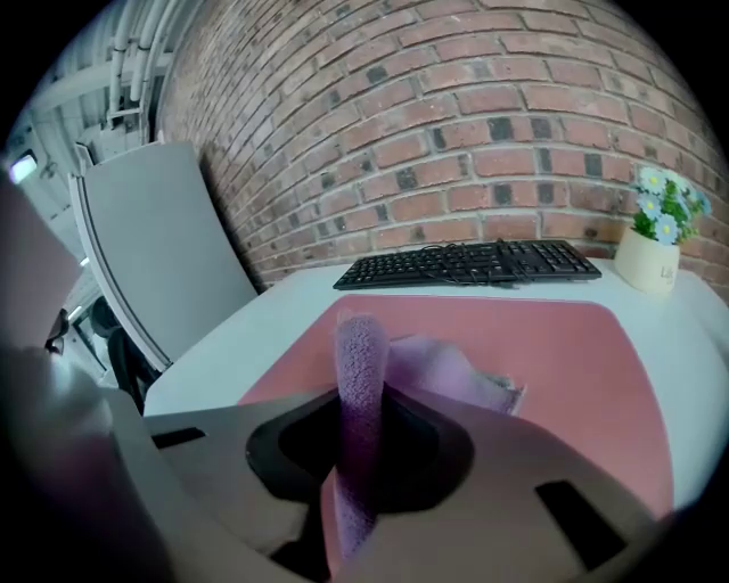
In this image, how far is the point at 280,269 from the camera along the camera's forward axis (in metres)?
0.674

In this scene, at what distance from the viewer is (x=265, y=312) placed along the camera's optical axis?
0.367 m

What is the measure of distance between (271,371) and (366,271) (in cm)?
23.6

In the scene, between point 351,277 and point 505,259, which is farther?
point 351,277

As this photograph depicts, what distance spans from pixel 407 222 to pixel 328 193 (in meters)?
0.214

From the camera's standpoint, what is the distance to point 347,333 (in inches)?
3.84

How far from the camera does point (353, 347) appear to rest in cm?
9.3

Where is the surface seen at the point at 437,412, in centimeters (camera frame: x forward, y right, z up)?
(6.5, 3.3, -5.1)

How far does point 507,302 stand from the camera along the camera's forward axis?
0.571ft

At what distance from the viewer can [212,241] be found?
1.870 feet

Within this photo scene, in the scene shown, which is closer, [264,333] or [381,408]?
[381,408]

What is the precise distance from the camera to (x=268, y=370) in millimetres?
198

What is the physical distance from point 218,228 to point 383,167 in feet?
2.401

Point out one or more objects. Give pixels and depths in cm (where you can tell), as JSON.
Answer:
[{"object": "keyboard", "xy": [474, 265], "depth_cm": 22.9}, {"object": "brick wall", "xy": [478, 125]}, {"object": "cloth", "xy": [361, 366], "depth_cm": 8.8}]

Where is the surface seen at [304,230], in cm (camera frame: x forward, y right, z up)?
(49.7, -18.7, 20.8)

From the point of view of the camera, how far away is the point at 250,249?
2.337 feet

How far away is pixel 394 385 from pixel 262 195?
670mm

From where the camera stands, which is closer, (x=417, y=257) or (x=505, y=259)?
(x=505, y=259)
